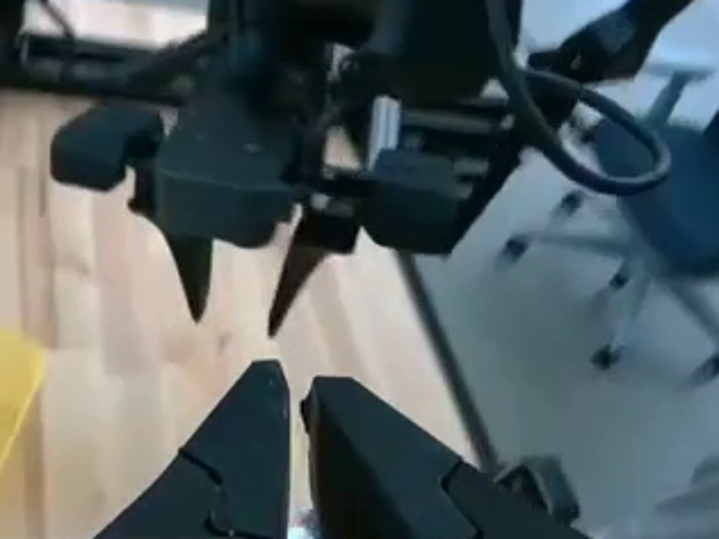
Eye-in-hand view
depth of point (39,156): 59.5cm
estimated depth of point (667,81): 209.1cm
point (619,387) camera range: 203.6cm
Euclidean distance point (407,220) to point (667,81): 198.8cm
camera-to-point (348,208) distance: 33.3cm
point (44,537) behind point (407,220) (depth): 8.5cm
